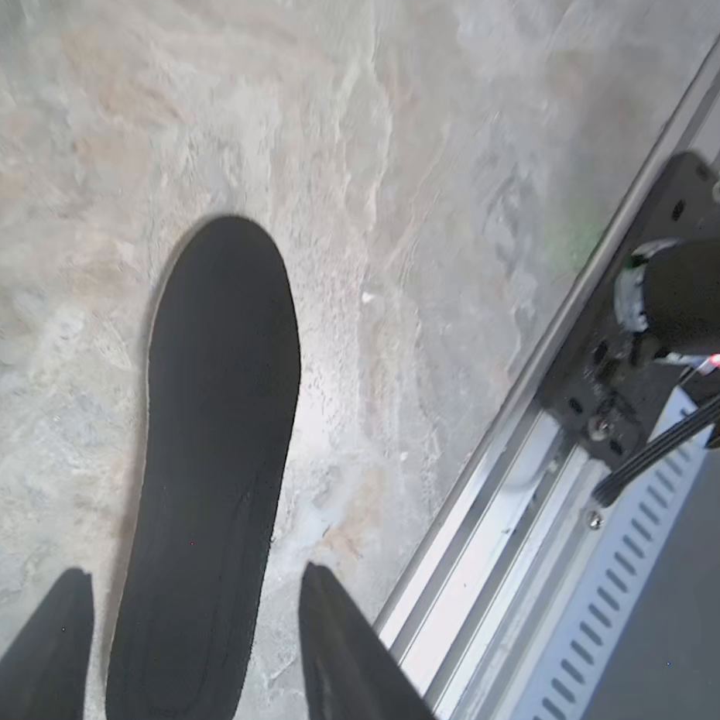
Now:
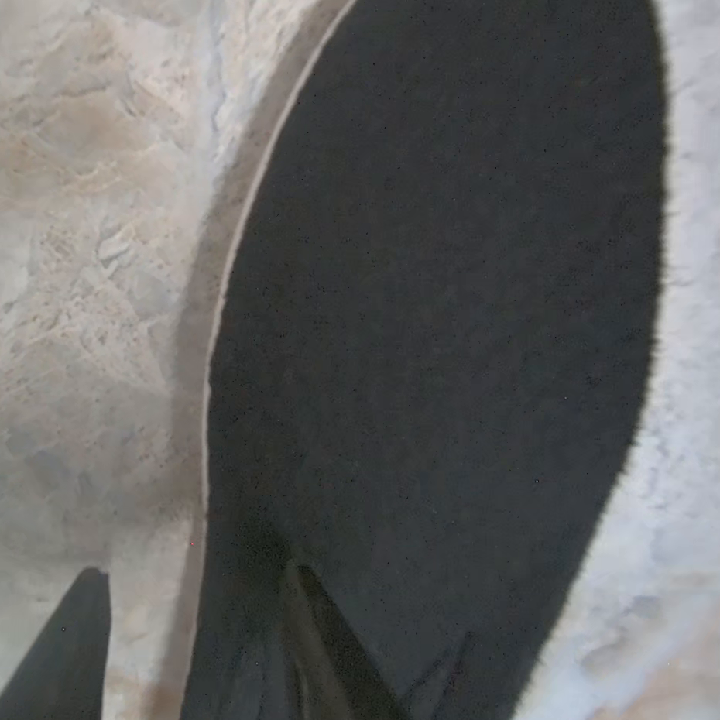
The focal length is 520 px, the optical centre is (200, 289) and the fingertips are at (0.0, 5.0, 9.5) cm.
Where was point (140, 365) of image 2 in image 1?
[122, 359]
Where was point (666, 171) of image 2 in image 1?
[295, 293]
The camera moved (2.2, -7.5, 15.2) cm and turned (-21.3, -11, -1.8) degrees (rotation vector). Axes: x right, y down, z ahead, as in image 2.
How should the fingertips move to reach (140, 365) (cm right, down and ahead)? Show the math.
Same point in image 1: (122, 359)
Lens distortion: small
With the camera's turn undone = (122, 359) rotated by (21.3, 11, 1.8) degrees = (224, 162)
Parallax in y = 162 - 365 = -203 px
Pixels from centre = 162 - 289 = -127 px
Depth = (focal length * move down - pixels from centre * move ahead) / parallax = (520 * (-7.5) - (-127) * 15.2) / (-203) = (-3900 - (-1930.4)) / (-203) = -1969.6 / (-203) = 9.7 cm
Right of the camera = (x - centre x) * depth / focal length = (140 - 200) * 9.7 / 520 = -1.1 cm
Down from the camera = (y - centre y) * depth / focal length = (365 - 289) * 9.7 / 520 = 1.4 cm
Offset = (right, down, depth) - fingertips = (-1.1, 1.4, 9.7) - (0.0, 5.0, 9.5) = (-1.1, -3.6, 0.2) cm
Between the fingers? no
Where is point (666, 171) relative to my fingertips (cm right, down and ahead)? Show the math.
Same point in image 1: (295, 293)
Lens distortion: small
With the camera's turn undone = (295, 293) rotated by (21.3, 11, 1.8) degrees = (419, 90)
Parallax in x = 419 - 666 = -247 px
Pixels from centre = 419 - 200 = 219 px
Depth = (focal length * move right - pixels from centre * move ahead) / parallax = (520 * 2.2 - 219 * 15.2) / (-247) = (1144 - 3328.8) / (-247) = -2184.8 / (-247) = 8.8 cm
Right of the camera = (x - centre x) * depth / focal length = (666 - 200) * 8.8 / 520 = 7.9 cm
Down from the camera = (y - centre y) * depth / focal length = (171 - 289) * 8.8 / 520 = -2.0 cm
Offset = (right, down, depth) - fingertips = (7.9, -2.0, 8.8) - (0.0, 5.0, 9.5) = (7.9, -7.0, -0.7) cm
Between the fingers? no
